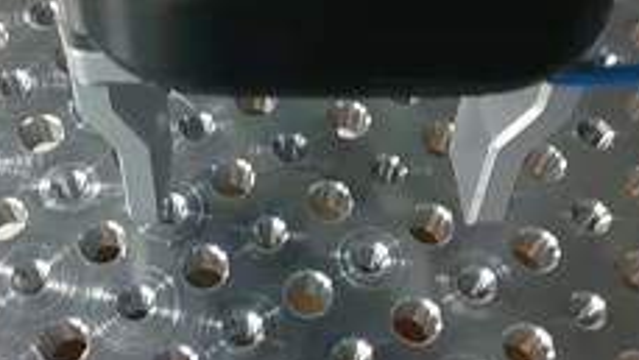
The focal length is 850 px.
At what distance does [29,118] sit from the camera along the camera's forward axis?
0.558ft

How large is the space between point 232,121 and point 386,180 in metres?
0.034

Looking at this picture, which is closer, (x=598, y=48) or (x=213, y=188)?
(x=213, y=188)

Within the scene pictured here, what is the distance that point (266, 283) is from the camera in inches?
6.20

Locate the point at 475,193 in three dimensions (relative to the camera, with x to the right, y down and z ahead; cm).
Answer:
(2.8, 0.3, 15.8)

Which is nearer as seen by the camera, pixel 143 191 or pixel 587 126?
pixel 143 191

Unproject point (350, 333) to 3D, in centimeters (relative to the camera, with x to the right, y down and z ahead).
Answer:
(0.5, 2.8, 15.4)

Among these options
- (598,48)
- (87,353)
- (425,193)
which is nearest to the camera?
(87,353)

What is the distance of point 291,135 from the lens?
17.4 cm

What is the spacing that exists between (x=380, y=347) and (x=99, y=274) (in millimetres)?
53

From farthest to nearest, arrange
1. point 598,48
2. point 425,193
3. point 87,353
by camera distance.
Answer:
point 598,48
point 425,193
point 87,353

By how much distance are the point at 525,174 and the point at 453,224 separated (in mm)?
20

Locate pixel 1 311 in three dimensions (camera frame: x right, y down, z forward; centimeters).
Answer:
(-5.7, 2.4, 15.0)

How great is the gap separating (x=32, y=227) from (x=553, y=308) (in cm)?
9.9

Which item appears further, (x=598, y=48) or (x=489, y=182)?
(x=598, y=48)

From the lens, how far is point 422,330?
0.160 meters

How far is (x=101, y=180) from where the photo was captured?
164 millimetres

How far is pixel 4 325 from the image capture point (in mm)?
148

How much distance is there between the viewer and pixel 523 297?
16.1 centimetres

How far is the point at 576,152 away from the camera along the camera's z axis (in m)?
0.178

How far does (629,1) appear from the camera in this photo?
0.200 metres

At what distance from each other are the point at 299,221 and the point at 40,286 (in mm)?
50

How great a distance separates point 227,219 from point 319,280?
0.021m
